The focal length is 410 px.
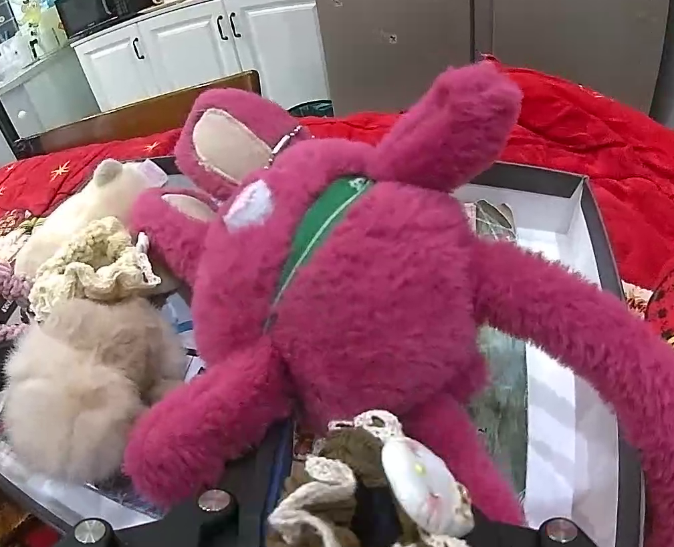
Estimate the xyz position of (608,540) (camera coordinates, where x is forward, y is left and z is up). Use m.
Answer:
(0.086, -0.087, -0.080)

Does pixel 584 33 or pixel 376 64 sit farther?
pixel 376 64

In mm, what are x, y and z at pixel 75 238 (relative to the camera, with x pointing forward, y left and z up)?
(167, 124, 19)

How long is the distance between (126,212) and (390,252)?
15.6cm

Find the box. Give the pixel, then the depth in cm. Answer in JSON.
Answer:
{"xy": [599, 226], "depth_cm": 16.2}

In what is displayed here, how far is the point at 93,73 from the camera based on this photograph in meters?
1.594

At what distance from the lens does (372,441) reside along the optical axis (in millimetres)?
80

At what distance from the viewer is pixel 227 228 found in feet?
0.377

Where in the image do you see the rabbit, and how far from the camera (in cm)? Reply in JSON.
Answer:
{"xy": [372, 280], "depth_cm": 9.8}

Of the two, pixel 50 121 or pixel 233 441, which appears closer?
pixel 233 441

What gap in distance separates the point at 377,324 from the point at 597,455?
0.097 m

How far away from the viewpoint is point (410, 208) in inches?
4.11

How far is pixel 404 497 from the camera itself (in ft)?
0.206

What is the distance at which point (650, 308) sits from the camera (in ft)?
0.514

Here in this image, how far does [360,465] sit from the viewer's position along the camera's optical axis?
76mm

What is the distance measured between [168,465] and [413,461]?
0.185 feet

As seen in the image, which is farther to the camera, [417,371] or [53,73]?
[53,73]

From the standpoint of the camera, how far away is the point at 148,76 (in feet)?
5.199

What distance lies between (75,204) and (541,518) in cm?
26.2

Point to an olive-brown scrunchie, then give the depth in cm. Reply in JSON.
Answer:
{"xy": [372, 540], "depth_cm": 6.2}
